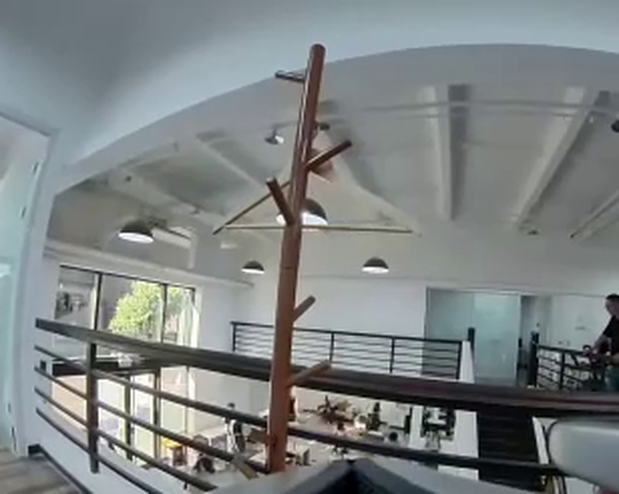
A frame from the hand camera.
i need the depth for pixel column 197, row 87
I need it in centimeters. Approximately 154 cm
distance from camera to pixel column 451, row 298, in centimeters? Approximately 559 cm
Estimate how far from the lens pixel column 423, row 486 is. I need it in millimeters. Approximately 65 mm
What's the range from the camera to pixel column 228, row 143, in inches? Approximately 159 in
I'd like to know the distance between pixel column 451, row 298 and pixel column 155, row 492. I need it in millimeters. Approximately 5754 mm
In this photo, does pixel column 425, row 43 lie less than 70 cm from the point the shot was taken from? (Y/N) N
